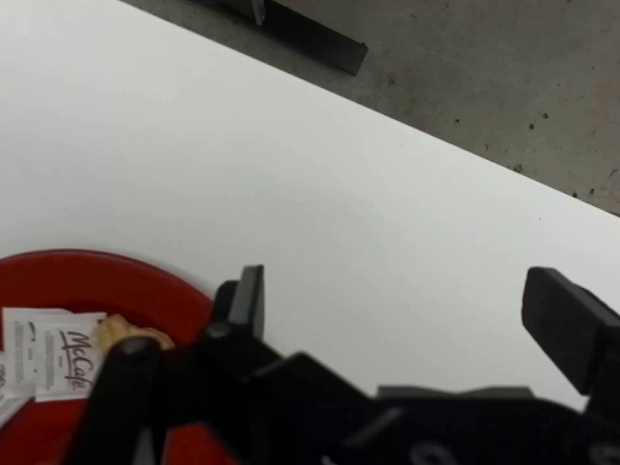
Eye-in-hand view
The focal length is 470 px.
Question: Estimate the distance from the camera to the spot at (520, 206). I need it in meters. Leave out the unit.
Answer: 0.329

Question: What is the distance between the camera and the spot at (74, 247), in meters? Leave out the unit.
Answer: 0.315

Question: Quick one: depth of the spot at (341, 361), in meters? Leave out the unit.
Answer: 0.340

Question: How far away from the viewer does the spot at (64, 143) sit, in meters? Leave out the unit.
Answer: 0.304

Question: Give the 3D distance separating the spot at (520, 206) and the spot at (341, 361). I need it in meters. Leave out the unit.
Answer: 0.165

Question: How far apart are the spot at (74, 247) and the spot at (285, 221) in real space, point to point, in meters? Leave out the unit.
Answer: 0.142

